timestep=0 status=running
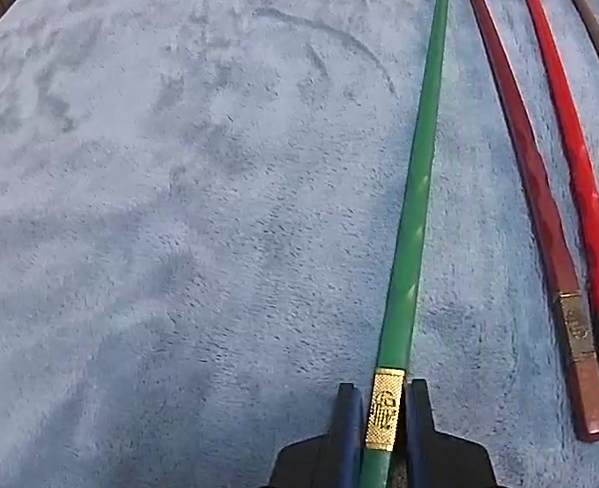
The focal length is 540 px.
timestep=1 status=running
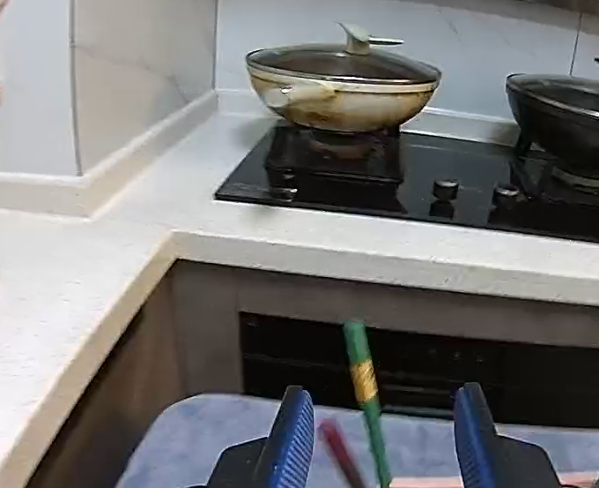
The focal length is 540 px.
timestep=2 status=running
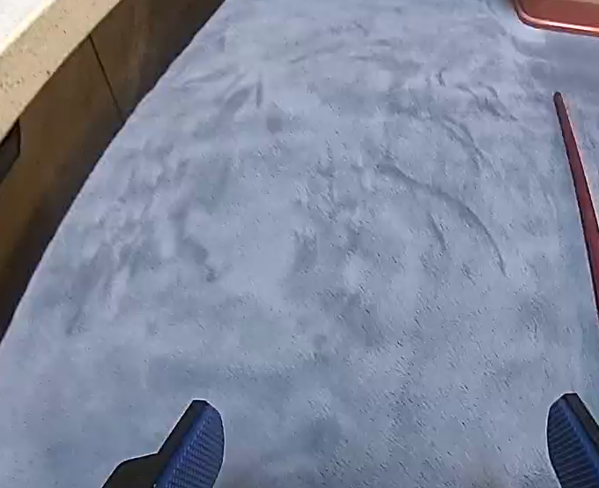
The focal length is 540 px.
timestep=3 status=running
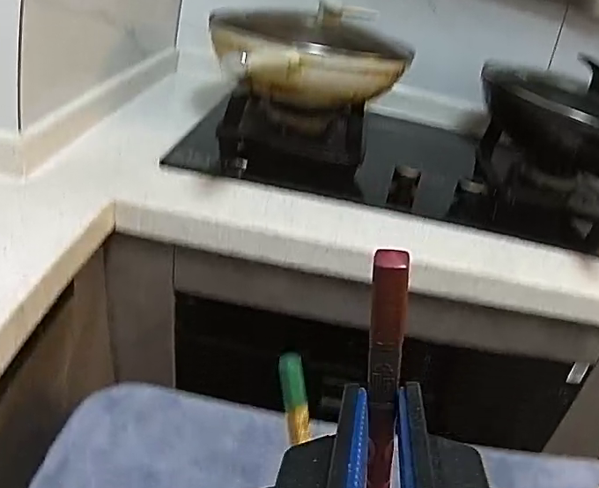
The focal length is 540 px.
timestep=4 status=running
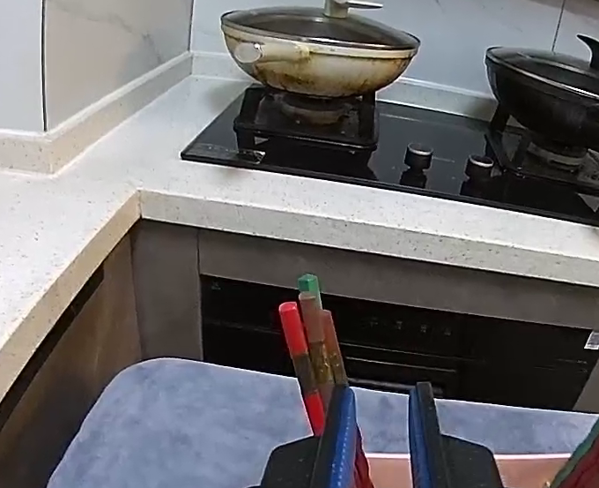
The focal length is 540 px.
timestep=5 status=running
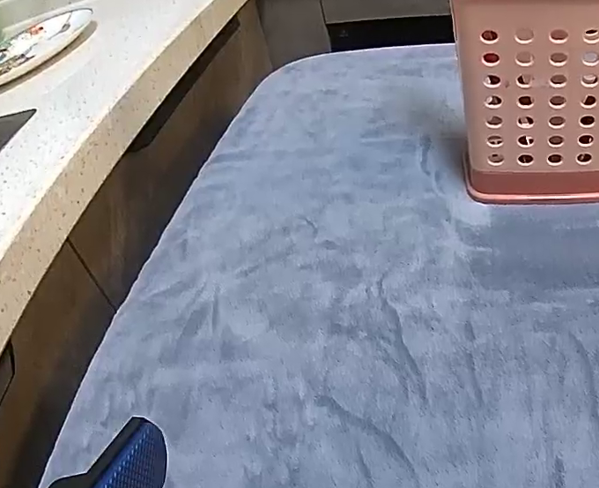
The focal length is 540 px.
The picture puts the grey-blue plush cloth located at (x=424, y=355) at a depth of 0.272m.
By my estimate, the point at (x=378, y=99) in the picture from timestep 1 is 0.756m from the camera.
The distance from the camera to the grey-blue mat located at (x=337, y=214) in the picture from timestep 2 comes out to 0.237m.
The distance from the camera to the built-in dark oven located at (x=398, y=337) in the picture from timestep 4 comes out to 0.734m.
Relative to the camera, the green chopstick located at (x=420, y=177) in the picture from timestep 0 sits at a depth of 0.158m.
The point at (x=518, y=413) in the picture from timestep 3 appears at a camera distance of 0.736m.
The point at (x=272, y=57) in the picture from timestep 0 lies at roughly 0.197m from the camera.
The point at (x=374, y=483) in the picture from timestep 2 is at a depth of 0.164m.
